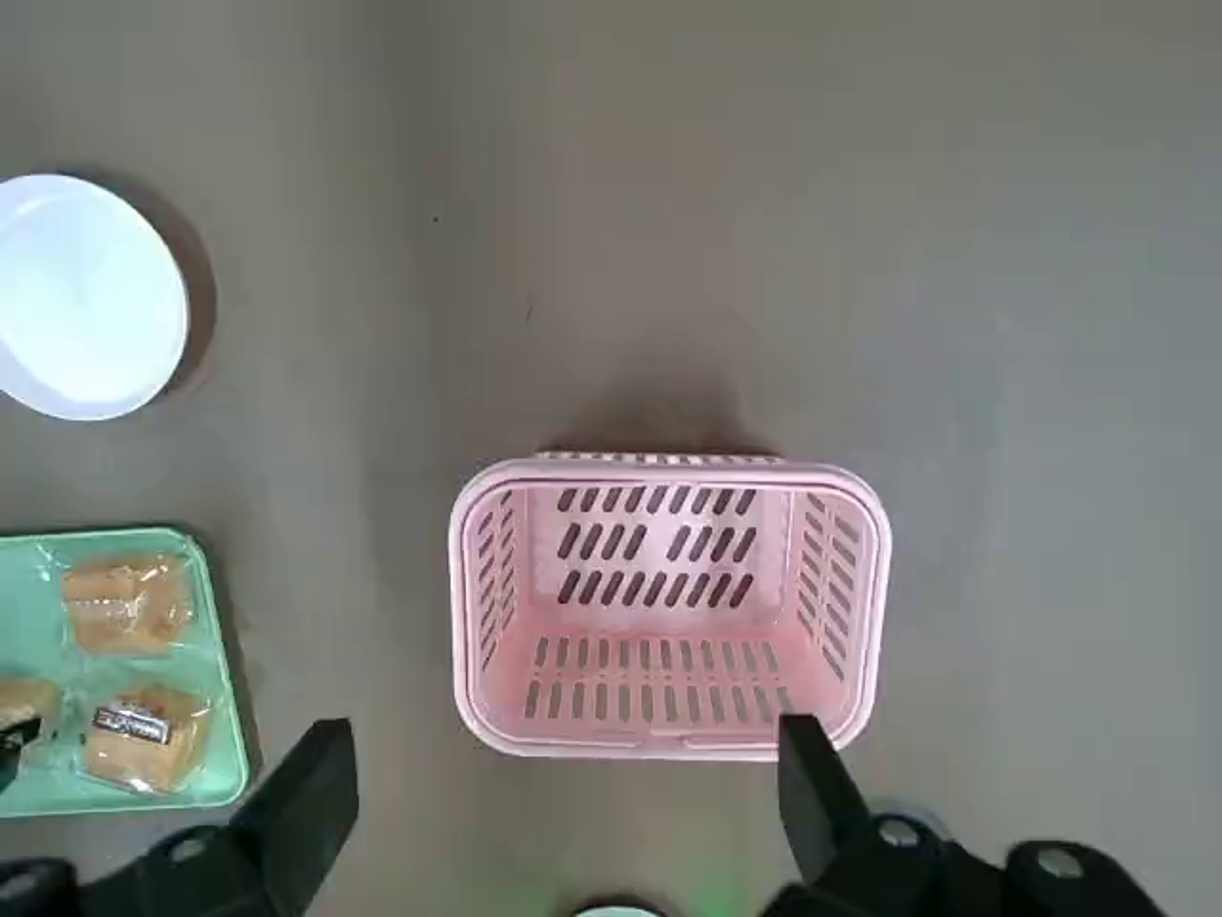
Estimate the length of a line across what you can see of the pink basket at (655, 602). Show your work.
True size ≈ 27.5 cm
Opposite edges: (454, 603), (883, 610)
Size in the image = √((883 - 454)² + (610 - 603)²) = 429 px
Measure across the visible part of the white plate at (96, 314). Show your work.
True size ≈ 17.9 cm
Opposite edges: (94, 186), (94, 419)
Size in the image = 419 - 186 = 233 px
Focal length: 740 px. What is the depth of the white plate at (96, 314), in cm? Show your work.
Distance = focal length × true size / size in the image = 740 × 17.9 / 233 = 56.8 cm
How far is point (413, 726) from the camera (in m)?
0.662
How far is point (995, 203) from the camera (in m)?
0.549
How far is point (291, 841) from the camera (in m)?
0.111
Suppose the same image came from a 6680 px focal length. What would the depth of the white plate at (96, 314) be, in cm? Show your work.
Distance = focal length × true size / size in the image = 6680 × 17.9 / 233 = 513.2 cm
